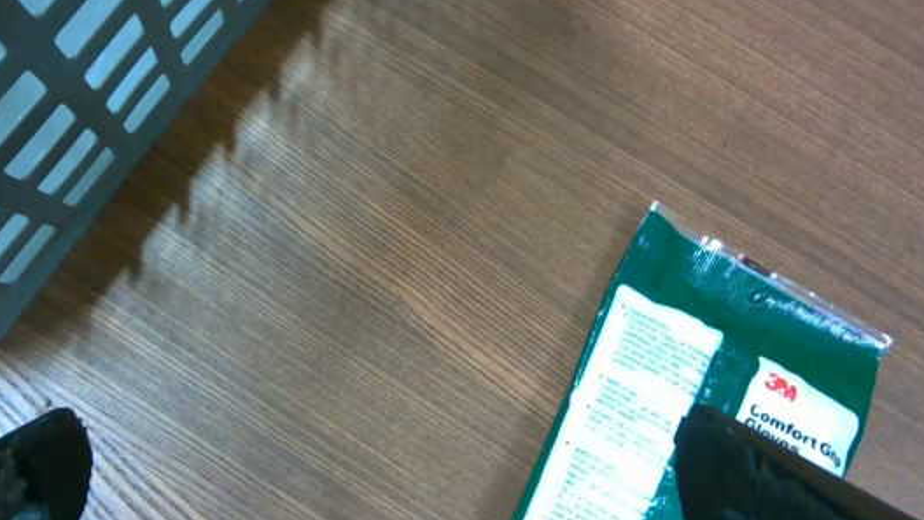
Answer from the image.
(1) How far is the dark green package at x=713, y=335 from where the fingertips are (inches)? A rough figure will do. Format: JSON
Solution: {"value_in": 9}
